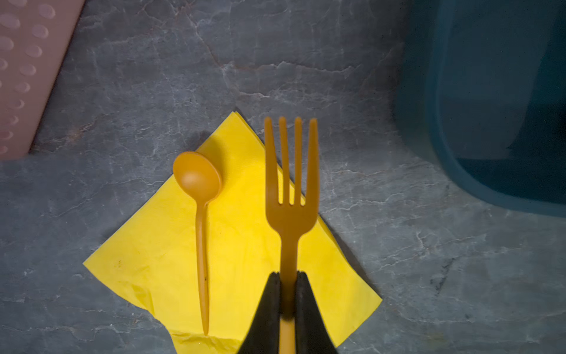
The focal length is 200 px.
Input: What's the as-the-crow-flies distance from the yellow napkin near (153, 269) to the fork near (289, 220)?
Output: 7.3 inches
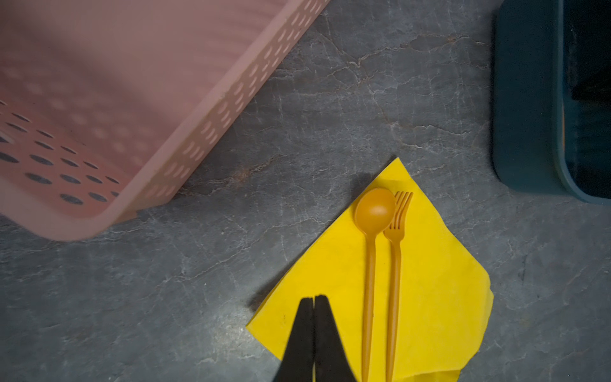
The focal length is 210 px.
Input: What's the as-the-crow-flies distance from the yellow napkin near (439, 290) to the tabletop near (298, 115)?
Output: 8.7 inches
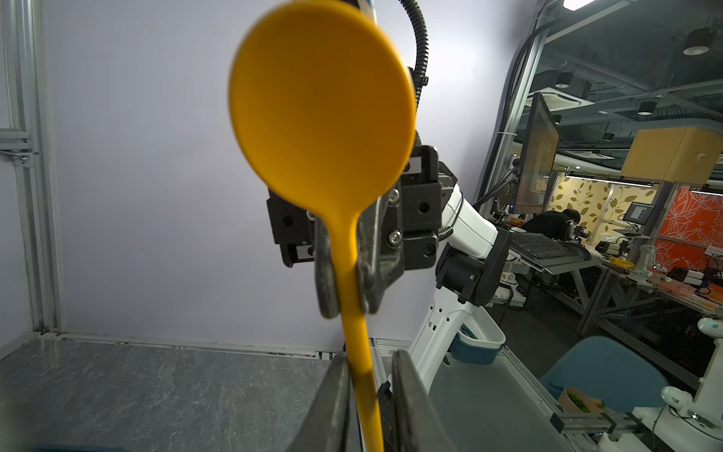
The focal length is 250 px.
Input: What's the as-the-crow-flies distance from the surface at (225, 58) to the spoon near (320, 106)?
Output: 25.2 inches
